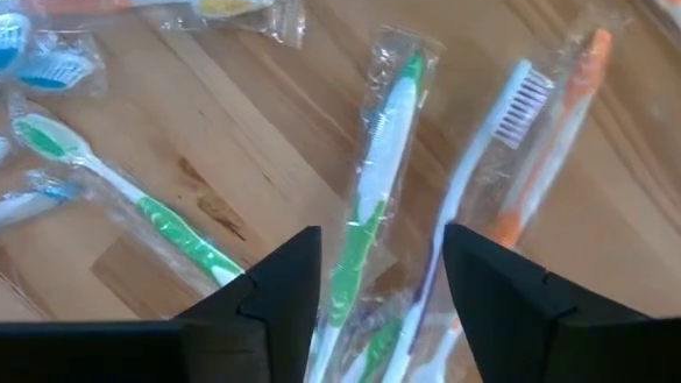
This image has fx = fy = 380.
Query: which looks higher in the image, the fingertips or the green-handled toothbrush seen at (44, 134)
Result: the green-handled toothbrush seen at (44, 134)
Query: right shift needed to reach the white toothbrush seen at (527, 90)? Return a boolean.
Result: true
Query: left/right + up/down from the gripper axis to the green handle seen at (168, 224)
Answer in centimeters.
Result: 10.0 to the left, 3.1 down
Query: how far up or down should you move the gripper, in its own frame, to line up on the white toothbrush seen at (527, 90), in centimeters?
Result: 3.5 up
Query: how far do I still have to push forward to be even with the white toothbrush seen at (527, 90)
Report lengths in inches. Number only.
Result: 2.0
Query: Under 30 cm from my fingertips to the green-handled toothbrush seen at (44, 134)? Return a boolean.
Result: true
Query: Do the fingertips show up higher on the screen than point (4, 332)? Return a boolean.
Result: true
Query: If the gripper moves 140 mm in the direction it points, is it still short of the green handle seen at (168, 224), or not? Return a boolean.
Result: false
